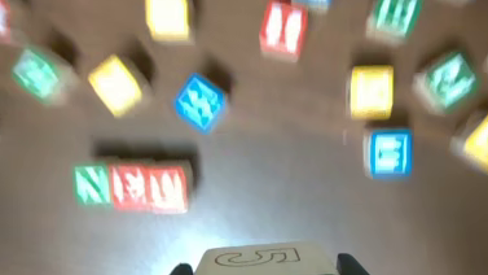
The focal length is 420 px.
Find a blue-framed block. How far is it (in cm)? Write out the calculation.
Position in the image: (202, 99)
Opposite edges: (181, 89), (221, 118)
Apparent size = sqrt((221 - 181)^2 + (118 - 89)^2) = 49 px
Real size: about 3.8 cm
Depth = focal length * real size / apparent size = 420 * 3.8 / 49 = 32.6 cm
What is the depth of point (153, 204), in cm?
33.5
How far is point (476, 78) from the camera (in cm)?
33.6
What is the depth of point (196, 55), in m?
0.350
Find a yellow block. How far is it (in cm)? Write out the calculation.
Position in the image: (372, 79)
Opposite edges: (350, 92), (392, 92)
Apparent size = 392 - 350 = 42 px
Real size: about 3.2 cm
Depth = focal length * real size / apparent size = 420 * 3.2 / 42 = 32.0 cm
